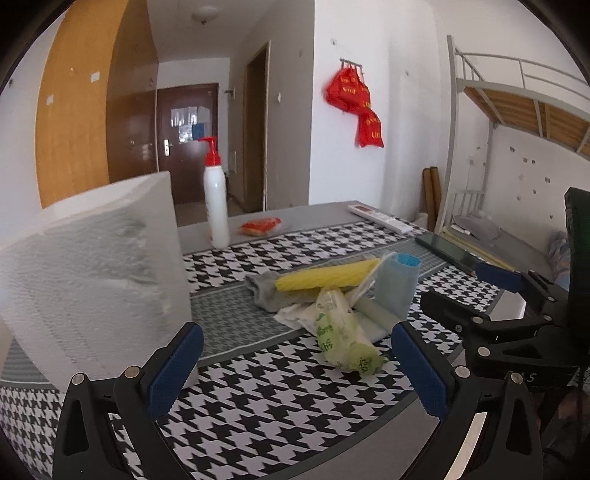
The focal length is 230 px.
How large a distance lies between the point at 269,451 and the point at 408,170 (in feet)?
7.326

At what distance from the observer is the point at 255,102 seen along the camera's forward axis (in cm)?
225.7

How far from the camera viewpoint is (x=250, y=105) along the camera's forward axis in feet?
7.412

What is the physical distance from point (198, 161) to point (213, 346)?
12.413ft

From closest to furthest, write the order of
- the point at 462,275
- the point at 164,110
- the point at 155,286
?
1. the point at 155,286
2. the point at 462,275
3. the point at 164,110

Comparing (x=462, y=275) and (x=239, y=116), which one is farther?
(x=239, y=116)

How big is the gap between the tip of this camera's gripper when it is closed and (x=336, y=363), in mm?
79

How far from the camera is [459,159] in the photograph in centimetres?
170.8

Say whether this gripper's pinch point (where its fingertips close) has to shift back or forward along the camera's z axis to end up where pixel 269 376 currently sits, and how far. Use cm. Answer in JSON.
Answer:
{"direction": "forward", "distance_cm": 5.3}

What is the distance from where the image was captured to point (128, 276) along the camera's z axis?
0.335ft

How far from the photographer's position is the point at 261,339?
0.223 m

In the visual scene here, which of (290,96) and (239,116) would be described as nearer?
(290,96)

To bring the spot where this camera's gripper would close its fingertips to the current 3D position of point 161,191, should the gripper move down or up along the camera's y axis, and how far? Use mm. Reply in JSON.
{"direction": "up", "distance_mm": 92}

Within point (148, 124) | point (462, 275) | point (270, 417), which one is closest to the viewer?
point (270, 417)

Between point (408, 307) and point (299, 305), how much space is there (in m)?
0.123

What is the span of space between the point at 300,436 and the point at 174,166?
3897 millimetres

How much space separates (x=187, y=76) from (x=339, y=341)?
4129 mm

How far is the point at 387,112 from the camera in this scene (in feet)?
4.767

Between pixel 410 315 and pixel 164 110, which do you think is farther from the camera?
pixel 164 110

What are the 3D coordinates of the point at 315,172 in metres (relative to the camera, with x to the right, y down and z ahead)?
(0.123, -0.562, 1.437)

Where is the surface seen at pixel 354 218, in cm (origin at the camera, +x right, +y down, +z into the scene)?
(14.9, -9.7, 56.2)

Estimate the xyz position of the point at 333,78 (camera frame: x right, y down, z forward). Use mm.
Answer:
(248, -1190, 1154)

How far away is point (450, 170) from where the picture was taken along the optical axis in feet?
3.640

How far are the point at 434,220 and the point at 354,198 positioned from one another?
3.647 ft

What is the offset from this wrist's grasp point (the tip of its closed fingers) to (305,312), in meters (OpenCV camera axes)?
(0.010, 0.027, 0.114)

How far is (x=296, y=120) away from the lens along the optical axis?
1.409 m

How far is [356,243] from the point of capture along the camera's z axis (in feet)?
1.411
